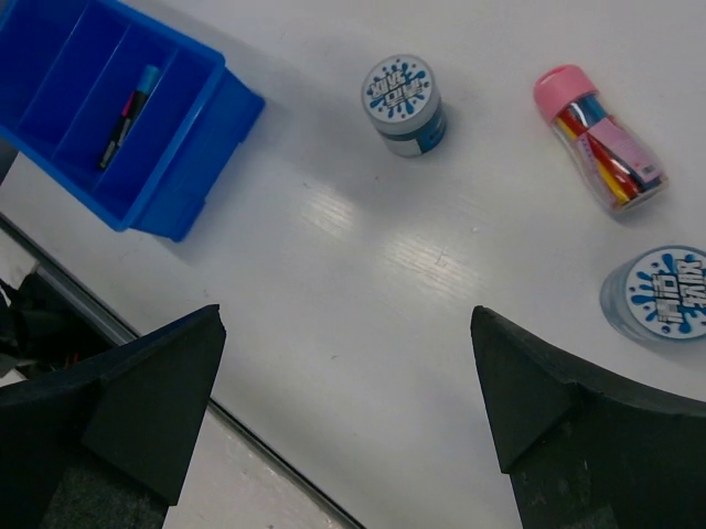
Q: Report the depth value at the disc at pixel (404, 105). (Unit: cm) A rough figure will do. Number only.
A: 36
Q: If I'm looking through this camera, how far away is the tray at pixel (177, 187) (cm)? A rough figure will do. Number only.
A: 44
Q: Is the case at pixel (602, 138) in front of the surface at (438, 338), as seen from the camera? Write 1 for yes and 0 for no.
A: 1
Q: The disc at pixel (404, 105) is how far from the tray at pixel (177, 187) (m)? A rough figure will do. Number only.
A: 0.25
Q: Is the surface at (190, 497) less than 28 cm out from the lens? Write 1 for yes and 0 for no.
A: 0
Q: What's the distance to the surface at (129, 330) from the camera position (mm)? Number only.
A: 499
